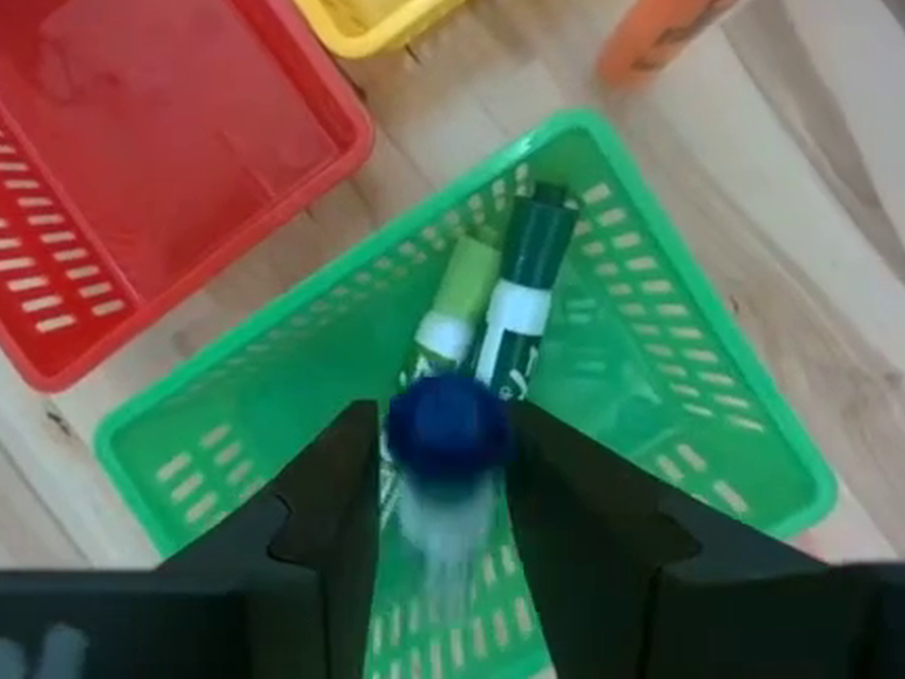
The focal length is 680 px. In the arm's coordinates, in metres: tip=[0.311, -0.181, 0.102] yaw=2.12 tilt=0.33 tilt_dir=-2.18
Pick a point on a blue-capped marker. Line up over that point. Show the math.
Blue-capped marker: pixel (440, 447)
Spot straight below the gripper: (440, 420)
Gap right in the image ≈ 0.001 m
Gap up in the image ≈ 0.001 m
Image right, in the arm's axes = (cos(yaw), sin(yaw)) = (cos(2.12), sin(2.12)) = (-0.522, 0.853)
Image up, in the arm's axes = (-sin(yaw), cos(yaw)) = (-0.853, -0.522)
Move = gap right * image right + gap up * image up = 0.001 * (-0.522, 0.853) + 0.001 * (-0.853, -0.522) = (-0.001, 0.000) m
Goal = tip + move = (0.311, -0.181) + (-0.001, 0.000) = (0.310, -0.181) m
Length of the move = sqrt((-0.001)^2 + 0.000^2) = 0.001 m
Lined up already (within 0.02 m)? 0.001 < 0.02, so yes
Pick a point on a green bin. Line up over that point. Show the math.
Green bin: pixel (709, 457)
Spot straight below the gripper: (440, 420)
Gap right in the image ≈ 0.072 m
Gap up in the image ≈ -0.029 m
Image right, in the arm's axes = (cos(yaw), sin(yaw)) = (cos(2.12), sin(2.12)) = (-0.522, 0.853)
Image up, in the arm's axes = (-sin(yaw), cos(yaw)) = (-0.853, -0.522)
Move = gap right * image right + gap up * image up = 0.072 * (-0.522, 0.853) + (-0.029) * (-0.853, -0.522) = (-0.013, 0.077) m
Goal = tip + move = (0.311, -0.181) + (-0.013, 0.077) = (0.298, -0.104) m
Length of the move = sqrt((-0.013)^2 + 0.077^2) = 0.078 m
Lined up already (within 0.02 m)? 0.078 >= 0.02, so no
